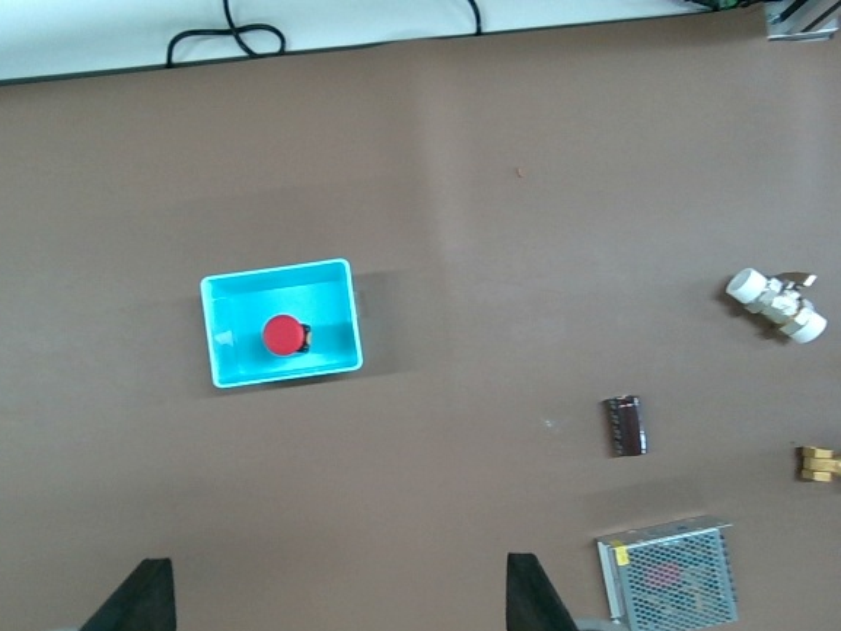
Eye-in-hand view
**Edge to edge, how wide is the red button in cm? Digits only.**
4.1

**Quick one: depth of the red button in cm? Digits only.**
53.1

